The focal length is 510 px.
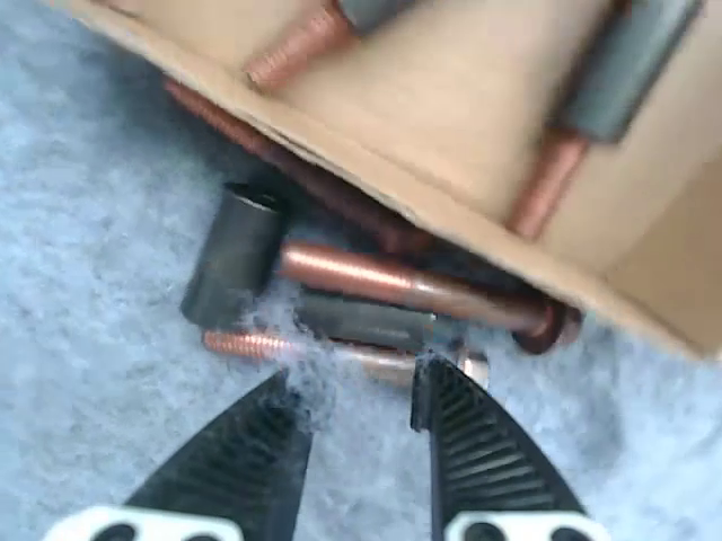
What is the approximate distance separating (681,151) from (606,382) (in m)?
0.063

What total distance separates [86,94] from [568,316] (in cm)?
13.2

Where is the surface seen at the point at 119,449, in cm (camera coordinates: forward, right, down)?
(15.2, -7.6, 5.3)

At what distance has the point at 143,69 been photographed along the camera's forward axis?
125 millimetres

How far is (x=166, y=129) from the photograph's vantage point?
12.9 cm

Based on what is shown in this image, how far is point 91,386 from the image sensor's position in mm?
147

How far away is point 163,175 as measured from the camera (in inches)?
5.17

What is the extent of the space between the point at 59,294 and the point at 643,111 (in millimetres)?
159

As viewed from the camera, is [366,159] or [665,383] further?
[665,383]

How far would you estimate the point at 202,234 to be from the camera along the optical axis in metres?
0.135

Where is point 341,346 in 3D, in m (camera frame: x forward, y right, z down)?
(0.136, -0.009, 0.020)

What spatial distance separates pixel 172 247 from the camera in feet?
0.446

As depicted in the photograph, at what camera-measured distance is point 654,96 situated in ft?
0.405

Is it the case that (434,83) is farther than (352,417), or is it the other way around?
(352,417)

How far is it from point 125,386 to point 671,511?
0.531ft

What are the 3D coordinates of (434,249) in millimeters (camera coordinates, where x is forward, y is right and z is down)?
(135, 16, -6)

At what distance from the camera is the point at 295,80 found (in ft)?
0.405

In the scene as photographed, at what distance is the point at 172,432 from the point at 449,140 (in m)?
0.114

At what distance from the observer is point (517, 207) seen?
4.98 inches

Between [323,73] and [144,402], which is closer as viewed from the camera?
[323,73]

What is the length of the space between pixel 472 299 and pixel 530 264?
24mm
